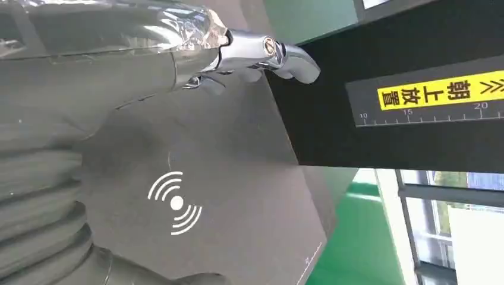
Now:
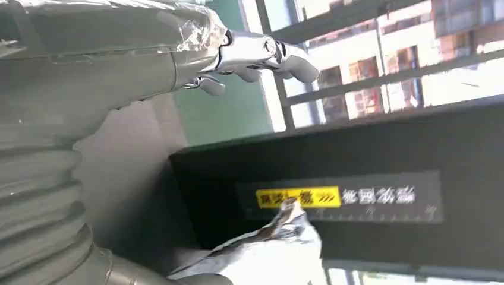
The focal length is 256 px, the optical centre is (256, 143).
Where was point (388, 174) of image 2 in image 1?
out of view
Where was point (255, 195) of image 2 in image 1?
[375, 95]
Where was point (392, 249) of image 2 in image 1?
out of view
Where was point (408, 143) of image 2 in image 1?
out of view
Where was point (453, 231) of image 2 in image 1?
out of view
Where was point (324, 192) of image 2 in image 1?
[494, 80]
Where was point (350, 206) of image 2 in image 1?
out of view
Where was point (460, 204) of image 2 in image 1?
out of view
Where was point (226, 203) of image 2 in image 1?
[333, 110]
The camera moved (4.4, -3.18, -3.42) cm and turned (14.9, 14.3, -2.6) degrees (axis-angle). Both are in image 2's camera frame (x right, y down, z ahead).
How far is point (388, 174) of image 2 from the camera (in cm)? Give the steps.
Match in image 1: out of view, so can't triangulate
Depth ≈ 19.4 cm
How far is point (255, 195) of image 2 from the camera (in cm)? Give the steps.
Match in image 1: (375, 95)
Lens distortion: small
Corrected for the turn = (375, 95) rotated by (-14.9, -14.3, 2.6) degrees = (303, 167)
Shift in x = 303 − 255 = 48 px
Pixels from centre = 303 − 256 = 47 px
Depth = (focal length × move right − pixels from centre × move ahead) ÷ shift = (256 × 4.4 − 47 × (-3.42)) ÷ 48 = (1126.4 − (-160.74)) ÷ 48 = 1287.14 ÷ 48 = 26.8 cm
